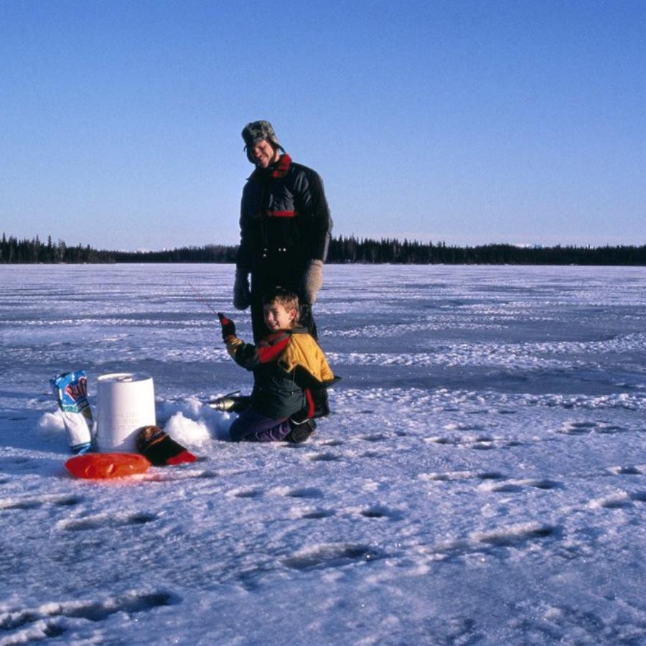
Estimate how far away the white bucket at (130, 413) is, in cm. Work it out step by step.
Edge pixels: (126, 373), (126, 452)
True span ~ 38.6 cm
Apparent span = 452 - 373 = 79 px
Focal length ~ 800 px
Distance from the camera = focal length * true span / apparent span = 800 * 38.6 / 79 = 390.9 cm
